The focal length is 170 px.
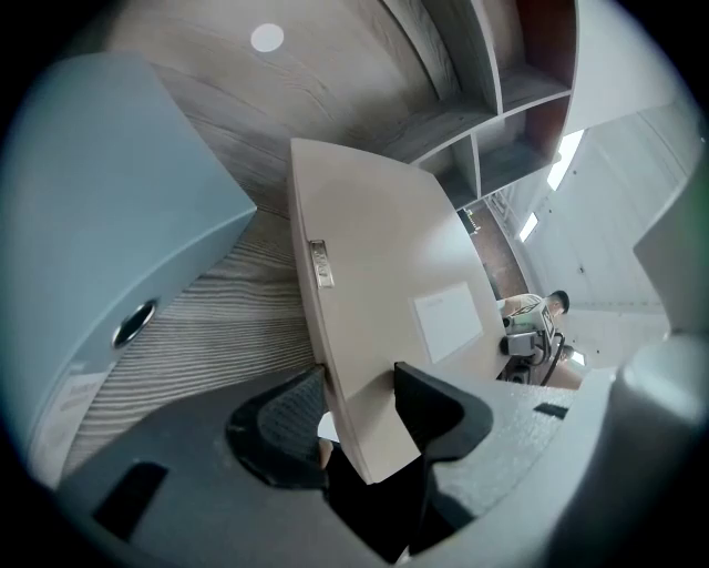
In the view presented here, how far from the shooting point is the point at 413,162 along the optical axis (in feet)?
0.86

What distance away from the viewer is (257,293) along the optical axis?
0.391ft

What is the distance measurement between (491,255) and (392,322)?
4.98m

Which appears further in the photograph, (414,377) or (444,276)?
(444,276)

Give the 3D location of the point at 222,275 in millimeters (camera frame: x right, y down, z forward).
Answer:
(-96, -5, 102)

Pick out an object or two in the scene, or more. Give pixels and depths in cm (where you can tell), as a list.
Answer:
- blue box (121,201)
- beige box (388,265): 11.7 cm

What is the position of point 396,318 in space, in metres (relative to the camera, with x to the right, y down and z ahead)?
(0.026, 0.024, 0.109)

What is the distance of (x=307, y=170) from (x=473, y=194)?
504 millimetres

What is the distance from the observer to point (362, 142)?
0.32m

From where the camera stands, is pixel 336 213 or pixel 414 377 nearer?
pixel 414 377

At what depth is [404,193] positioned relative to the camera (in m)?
0.15

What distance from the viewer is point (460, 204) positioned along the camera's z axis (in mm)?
426

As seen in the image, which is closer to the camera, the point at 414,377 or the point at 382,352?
the point at 414,377

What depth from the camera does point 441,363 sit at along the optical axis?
0.372 feet

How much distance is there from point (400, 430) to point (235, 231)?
0.16m

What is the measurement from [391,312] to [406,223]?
0.08m

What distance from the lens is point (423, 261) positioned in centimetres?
13.1

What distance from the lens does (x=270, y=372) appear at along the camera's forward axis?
0.337ft
